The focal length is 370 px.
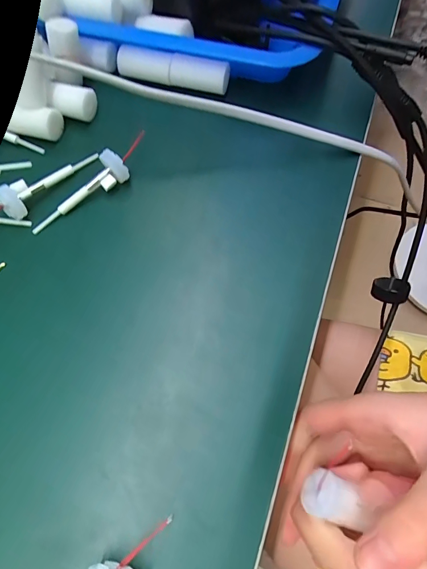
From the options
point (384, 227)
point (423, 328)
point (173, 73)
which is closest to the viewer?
point (173, 73)

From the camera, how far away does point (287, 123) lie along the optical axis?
0.231 metres

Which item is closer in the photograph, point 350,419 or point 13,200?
point 350,419

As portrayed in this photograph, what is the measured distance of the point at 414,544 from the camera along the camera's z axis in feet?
0.448

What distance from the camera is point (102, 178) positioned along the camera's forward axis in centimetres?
23.0

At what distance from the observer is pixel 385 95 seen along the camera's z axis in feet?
0.802

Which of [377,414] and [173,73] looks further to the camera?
[173,73]

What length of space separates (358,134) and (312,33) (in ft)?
0.279

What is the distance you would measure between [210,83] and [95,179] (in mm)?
109

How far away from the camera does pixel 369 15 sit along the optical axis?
1.219 ft

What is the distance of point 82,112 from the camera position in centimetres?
25.3

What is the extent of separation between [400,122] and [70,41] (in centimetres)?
23.3

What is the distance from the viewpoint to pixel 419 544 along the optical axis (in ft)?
0.448

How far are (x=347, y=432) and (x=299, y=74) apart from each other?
24.2cm

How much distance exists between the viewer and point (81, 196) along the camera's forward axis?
0.751 feet

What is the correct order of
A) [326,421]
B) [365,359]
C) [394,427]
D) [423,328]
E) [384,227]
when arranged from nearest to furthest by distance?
[394,427], [326,421], [365,359], [384,227], [423,328]

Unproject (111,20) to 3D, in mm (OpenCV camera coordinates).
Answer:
(-70, -180, 254)

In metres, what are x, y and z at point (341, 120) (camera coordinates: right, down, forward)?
(0.099, -0.127, 0.288)

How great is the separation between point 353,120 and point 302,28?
0.074 meters

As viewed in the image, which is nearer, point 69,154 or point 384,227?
point 69,154

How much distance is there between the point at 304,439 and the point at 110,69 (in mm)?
285

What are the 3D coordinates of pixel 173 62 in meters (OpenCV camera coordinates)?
(-0.028, -0.154, 0.258)

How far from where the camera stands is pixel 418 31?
4.553ft
